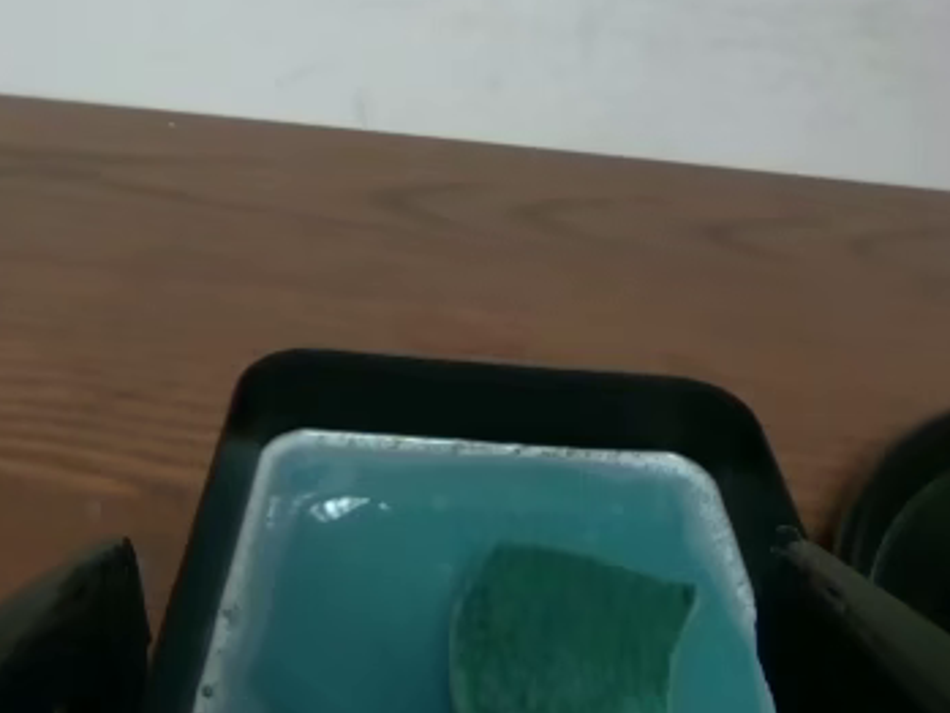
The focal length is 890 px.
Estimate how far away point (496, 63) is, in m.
0.586
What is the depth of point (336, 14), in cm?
57.1
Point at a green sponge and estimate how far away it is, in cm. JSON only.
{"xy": [572, 632], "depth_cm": 24.8}
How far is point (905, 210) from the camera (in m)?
0.586
